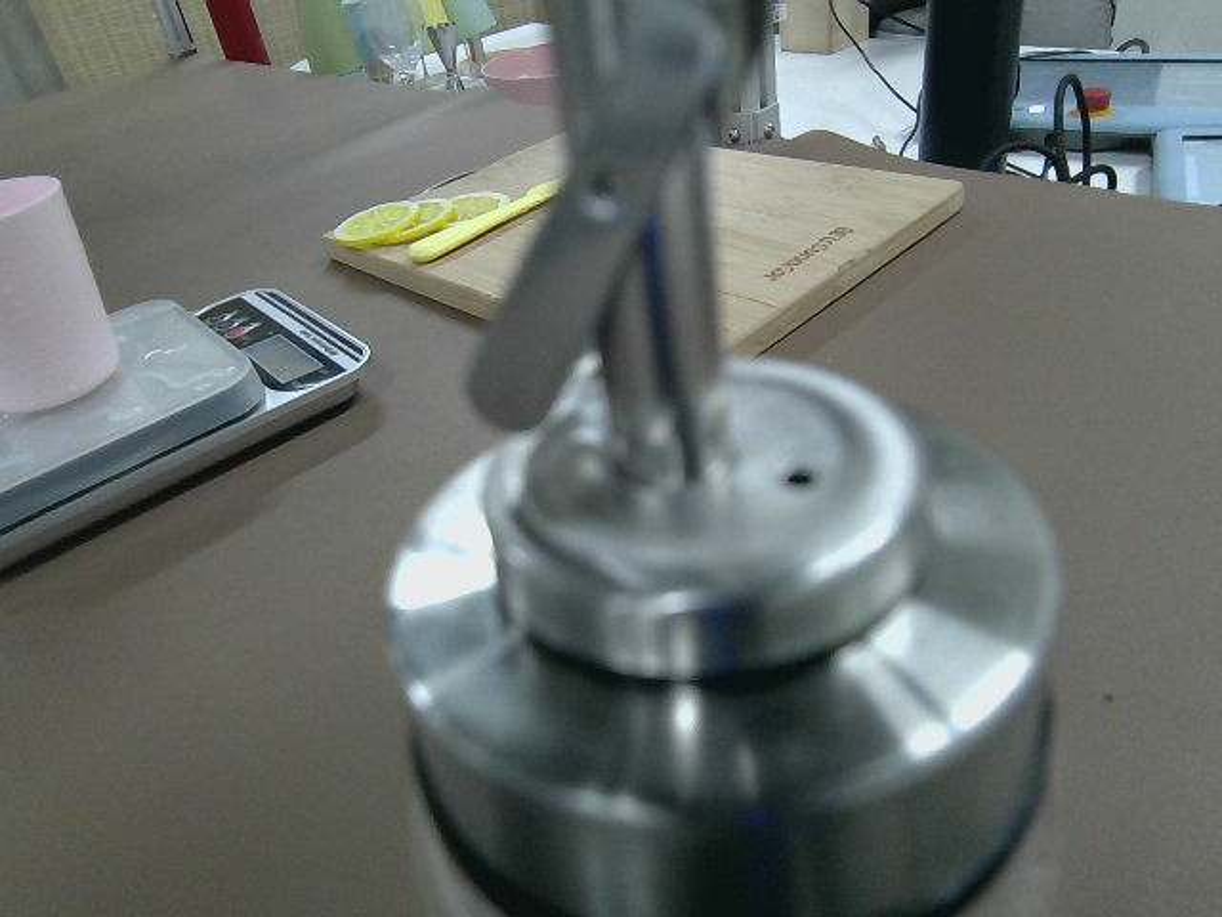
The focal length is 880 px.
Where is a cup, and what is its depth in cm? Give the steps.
Location: (58, 339)
Endpoints: (59, 180), (59, 404)
Span in the image = 404 − 180 = 224 px
True span ≈ 9.3 cm
Distance = focal length × true span / span in the image = 880 × 9.3 / 224 = 36.5 cm
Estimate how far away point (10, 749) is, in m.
0.280
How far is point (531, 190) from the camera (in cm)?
59.5
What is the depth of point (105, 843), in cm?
24.7
